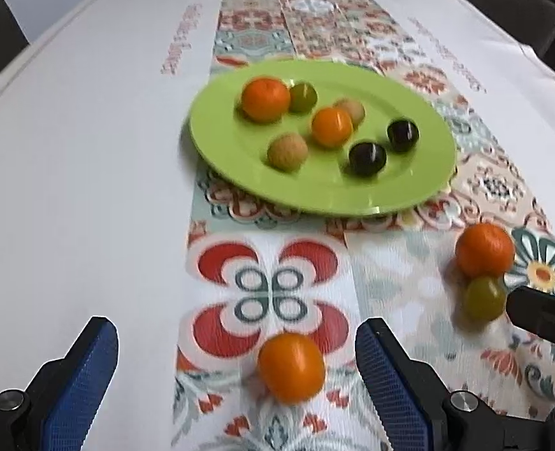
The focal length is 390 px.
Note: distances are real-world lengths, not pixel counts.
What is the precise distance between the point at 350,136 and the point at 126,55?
309 mm

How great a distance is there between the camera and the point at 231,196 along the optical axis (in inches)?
10.57

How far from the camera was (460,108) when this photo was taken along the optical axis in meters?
0.385

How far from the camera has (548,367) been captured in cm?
19.0

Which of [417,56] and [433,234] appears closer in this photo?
[433,234]

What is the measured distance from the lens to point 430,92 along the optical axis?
1.324ft

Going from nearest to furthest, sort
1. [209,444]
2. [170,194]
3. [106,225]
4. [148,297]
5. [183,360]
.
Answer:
1. [209,444]
2. [183,360]
3. [148,297]
4. [106,225]
5. [170,194]

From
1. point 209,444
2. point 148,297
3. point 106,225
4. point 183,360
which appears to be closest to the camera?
point 209,444

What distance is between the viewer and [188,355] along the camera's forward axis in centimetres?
19.0

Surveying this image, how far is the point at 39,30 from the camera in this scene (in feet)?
3.796

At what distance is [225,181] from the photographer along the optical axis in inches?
10.96

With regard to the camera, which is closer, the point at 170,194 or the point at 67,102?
the point at 170,194

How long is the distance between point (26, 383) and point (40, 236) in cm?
10.7

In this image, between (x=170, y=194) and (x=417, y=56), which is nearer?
(x=170, y=194)

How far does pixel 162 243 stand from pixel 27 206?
0.385ft

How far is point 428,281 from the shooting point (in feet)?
0.760

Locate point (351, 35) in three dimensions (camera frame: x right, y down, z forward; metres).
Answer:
(0.109, -0.266, 0.501)

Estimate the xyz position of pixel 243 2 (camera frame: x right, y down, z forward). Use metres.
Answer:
(-0.051, -0.382, 0.592)

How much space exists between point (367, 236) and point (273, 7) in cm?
49.0

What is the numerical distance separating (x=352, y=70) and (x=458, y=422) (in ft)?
1.205

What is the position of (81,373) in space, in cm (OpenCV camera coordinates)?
(-4.9, 3.8, 8.6)

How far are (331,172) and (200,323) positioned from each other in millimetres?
146

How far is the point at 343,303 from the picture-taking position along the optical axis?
8.58 inches
